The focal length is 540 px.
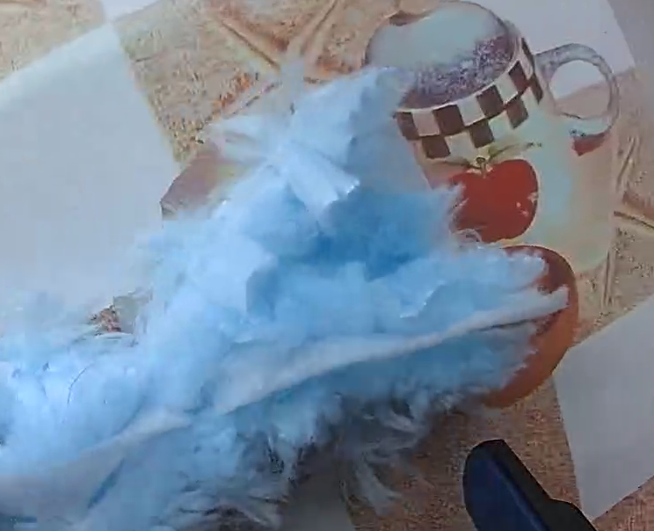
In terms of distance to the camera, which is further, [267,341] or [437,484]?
[437,484]

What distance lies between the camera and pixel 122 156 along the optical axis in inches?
4.58

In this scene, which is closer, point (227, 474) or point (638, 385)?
point (227, 474)

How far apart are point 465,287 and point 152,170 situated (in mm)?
73

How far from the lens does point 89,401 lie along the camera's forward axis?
8.4cm

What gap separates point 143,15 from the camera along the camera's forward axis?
4.47 inches

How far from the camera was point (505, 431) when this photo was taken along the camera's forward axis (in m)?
0.139

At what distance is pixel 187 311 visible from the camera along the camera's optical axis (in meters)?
0.088

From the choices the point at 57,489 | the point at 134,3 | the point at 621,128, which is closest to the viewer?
the point at 57,489

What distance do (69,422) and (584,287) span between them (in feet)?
0.426

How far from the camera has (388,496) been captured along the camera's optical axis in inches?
5.37

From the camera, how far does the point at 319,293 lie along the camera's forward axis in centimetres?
9.0

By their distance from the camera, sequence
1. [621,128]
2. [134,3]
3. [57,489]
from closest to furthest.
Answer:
[57,489] < [134,3] < [621,128]

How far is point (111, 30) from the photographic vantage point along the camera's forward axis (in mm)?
113

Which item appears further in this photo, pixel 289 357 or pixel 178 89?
pixel 178 89

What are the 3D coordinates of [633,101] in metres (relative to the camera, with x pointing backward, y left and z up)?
(-0.135, -0.091, 0.047)

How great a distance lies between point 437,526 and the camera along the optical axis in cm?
14.0

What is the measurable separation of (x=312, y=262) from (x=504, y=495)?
5.8 cm

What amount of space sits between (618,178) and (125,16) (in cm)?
13.6

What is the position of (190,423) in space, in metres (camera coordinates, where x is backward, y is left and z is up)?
(-0.085, 0.022, -0.026)

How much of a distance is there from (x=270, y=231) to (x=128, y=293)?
0.159ft

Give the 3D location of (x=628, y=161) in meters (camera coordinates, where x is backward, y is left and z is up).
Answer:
(-0.137, -0.087, 0.030)

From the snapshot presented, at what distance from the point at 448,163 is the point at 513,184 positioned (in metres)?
0.019
